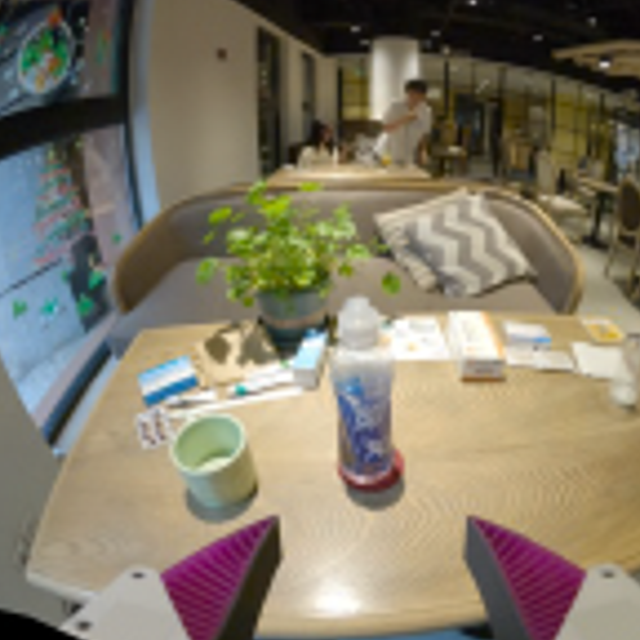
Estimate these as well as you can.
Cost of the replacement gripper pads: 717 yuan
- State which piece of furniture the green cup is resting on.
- The wooden table.
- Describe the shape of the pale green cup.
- It is roughly cylindrical with an open round top.
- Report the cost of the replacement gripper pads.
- The replacement gripper pads cost 717 yuan.
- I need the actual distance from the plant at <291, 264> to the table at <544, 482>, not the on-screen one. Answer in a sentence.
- The plant at <291, 264> and the table at <544, 482> sit about 20.6 inches from each other.
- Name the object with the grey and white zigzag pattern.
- It is a cushion.
